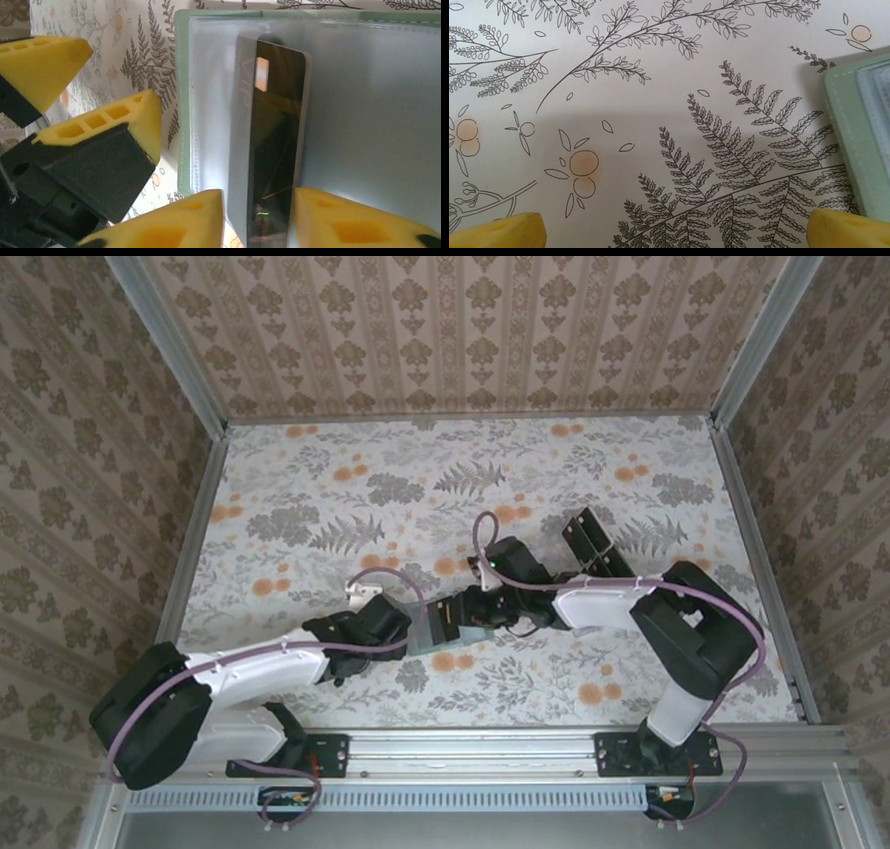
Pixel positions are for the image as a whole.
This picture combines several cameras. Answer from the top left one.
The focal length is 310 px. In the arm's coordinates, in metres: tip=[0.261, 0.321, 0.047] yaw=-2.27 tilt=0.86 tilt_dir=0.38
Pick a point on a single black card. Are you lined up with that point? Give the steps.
Single black card: at (273, 132)
Going straight down, the gripper lands at: (299, 184)
Error right in the image ≈ -0.008 m
Error up in the image ≈ 0.018 m
Image right, in the arm's axes = (cos(yaw), sin(yaw)) = (cos(-2.27), sin(-2.27)) = (-0.644, -0.765)
Image up, in the arm's axes = (-sin(yaw), cos(yaw)) = (0.765, -0.644)
Move = error right × image right + error up × image up = -0.008 × (-0.644, -0.765) + 0.018 × (0.765, -0.644) = (0.019, -0.005) m
Target = tip + move = (0.261, 0.321) + (0.019, -0.005) = (0.280, 0.316) m
Distance to move = √(0.019² + (-0.005)²) = 0.01965 m
Lined up (within 0.02 m)? 0.01965 < 0.02, so yes
